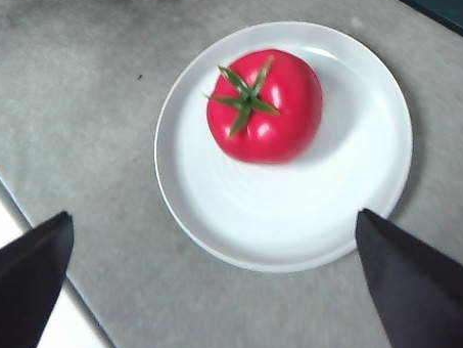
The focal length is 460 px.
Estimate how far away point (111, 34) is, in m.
0.44
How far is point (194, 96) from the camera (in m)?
0.38
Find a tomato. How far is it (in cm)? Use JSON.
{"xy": [265, 105], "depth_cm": 28.9}
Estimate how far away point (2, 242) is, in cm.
39.0
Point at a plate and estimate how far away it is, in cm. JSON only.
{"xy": [350, 198], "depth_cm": 31.6}
